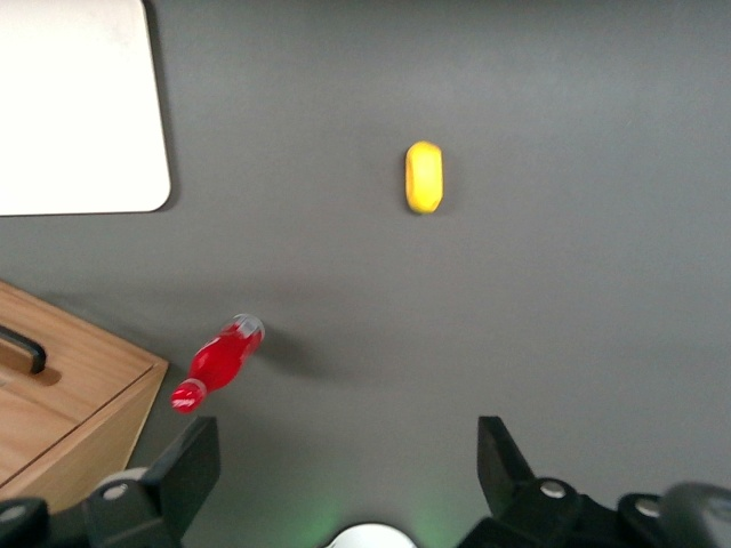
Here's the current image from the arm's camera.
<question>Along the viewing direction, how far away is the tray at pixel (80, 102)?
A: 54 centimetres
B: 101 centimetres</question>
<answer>A</answer>
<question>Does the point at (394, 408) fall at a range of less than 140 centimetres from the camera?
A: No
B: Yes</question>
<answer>B</answer>
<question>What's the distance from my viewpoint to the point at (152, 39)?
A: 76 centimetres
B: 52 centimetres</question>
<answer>B</answer>
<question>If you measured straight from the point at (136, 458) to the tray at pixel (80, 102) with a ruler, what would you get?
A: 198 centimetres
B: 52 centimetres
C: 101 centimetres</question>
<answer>B</answer>
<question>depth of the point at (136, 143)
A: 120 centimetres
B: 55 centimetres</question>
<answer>B</answer>
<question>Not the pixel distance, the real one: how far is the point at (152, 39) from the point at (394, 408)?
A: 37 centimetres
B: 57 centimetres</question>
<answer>B</answer>
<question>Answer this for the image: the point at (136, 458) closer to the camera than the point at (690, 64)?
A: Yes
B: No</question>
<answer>B</answer>
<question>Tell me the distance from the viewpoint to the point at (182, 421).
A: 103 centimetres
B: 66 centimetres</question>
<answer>B</answer>
